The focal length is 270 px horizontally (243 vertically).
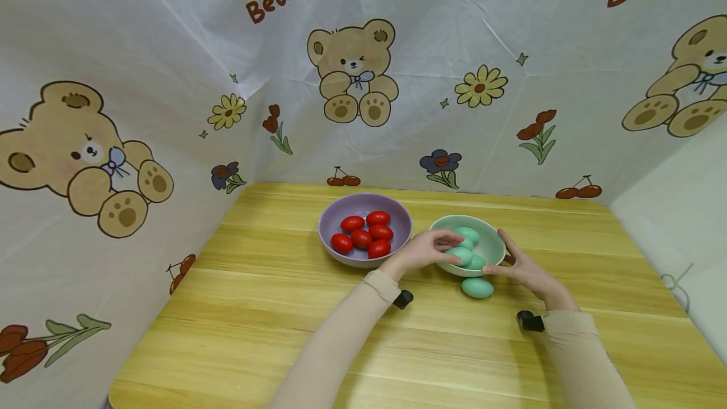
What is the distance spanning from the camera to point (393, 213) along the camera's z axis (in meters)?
0.614

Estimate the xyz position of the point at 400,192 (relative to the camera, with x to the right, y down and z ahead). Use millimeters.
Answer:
(116, -38, 767)

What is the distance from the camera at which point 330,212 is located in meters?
0.595

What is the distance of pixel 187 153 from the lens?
1.701 ft

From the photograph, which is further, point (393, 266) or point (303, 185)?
point (303, 185)

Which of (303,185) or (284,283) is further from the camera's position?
(303,185)

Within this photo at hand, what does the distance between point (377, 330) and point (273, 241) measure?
0.340m

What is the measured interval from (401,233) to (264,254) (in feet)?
1.076

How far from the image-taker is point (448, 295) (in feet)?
1.730

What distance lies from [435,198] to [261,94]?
20.53 inches

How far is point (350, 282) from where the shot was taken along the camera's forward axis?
0.578 meters

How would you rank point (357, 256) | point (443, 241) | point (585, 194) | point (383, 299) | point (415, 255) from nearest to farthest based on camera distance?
point (383, 299)
point (415, 255)
point (443, 241)
point (357, 256)
point (585, 194)

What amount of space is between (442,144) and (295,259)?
453 millimetres

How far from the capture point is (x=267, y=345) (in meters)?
0.478

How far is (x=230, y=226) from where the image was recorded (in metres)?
0.695

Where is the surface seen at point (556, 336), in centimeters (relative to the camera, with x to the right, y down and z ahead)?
(28.7, 21.5, 39.0)

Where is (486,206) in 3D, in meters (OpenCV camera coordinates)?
(0.335, 0.006, 0.706)

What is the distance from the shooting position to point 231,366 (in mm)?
459

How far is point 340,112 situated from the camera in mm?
613

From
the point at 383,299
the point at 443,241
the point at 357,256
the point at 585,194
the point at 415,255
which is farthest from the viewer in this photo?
the point at 585,194

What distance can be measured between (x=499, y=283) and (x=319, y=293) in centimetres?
37.4

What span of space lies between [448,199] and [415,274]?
11.31 inches

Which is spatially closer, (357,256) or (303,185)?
(357,256)
